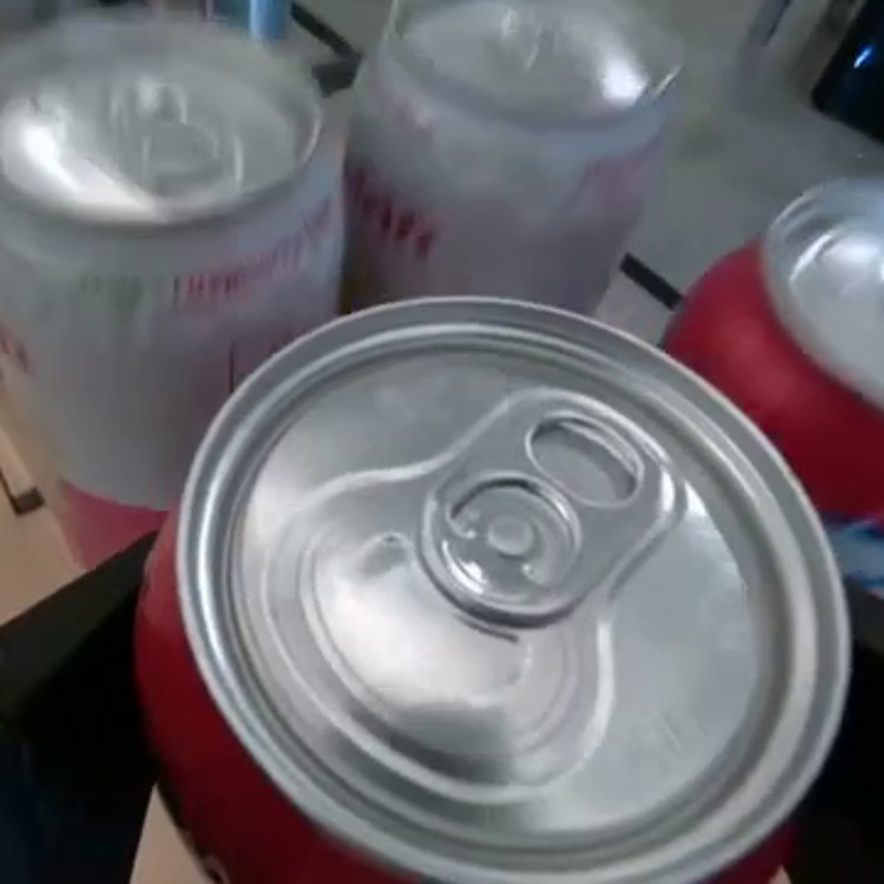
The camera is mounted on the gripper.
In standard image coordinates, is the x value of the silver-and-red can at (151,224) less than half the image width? yes
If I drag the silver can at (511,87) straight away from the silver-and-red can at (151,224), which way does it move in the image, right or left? right
